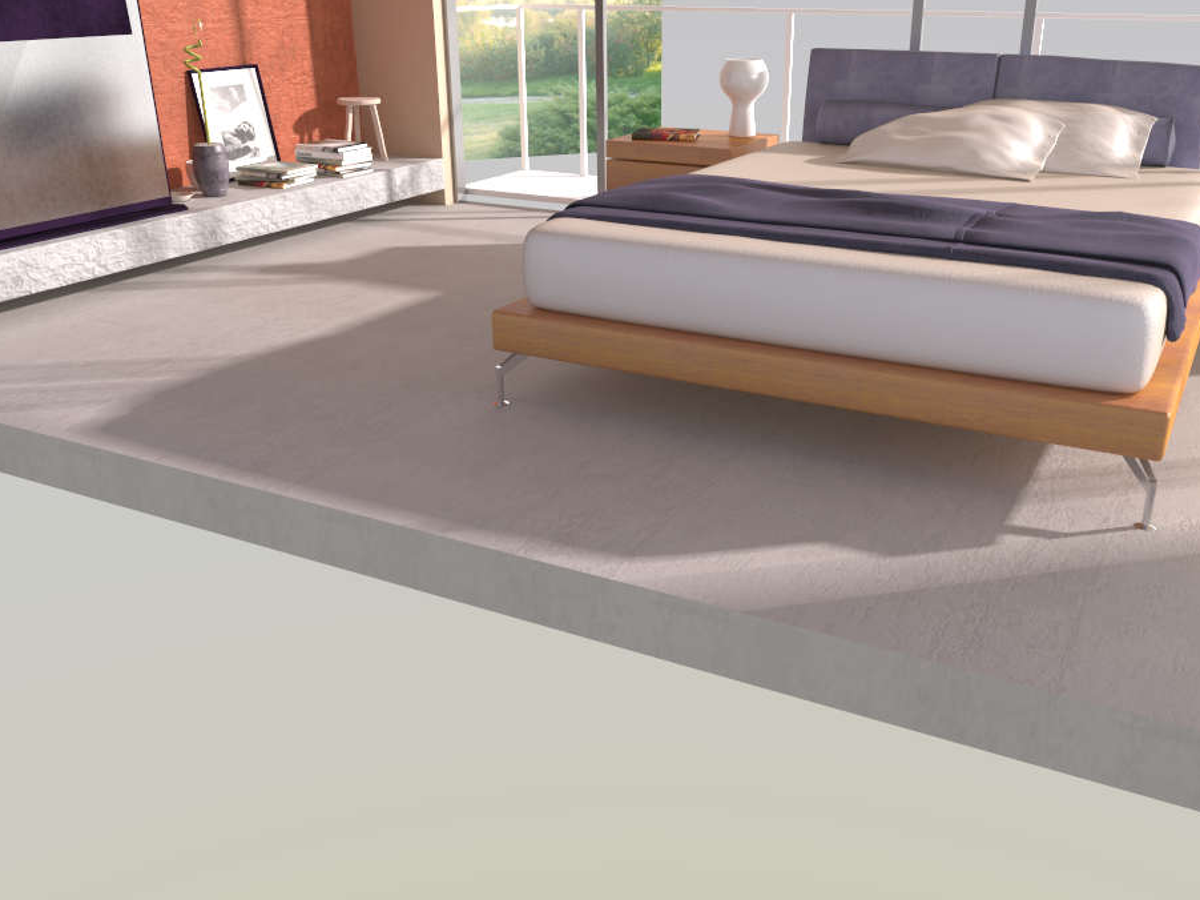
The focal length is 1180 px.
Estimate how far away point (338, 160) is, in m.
6.317
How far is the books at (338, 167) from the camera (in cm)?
633.0
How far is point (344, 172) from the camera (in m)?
6.347
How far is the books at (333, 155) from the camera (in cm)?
631.8
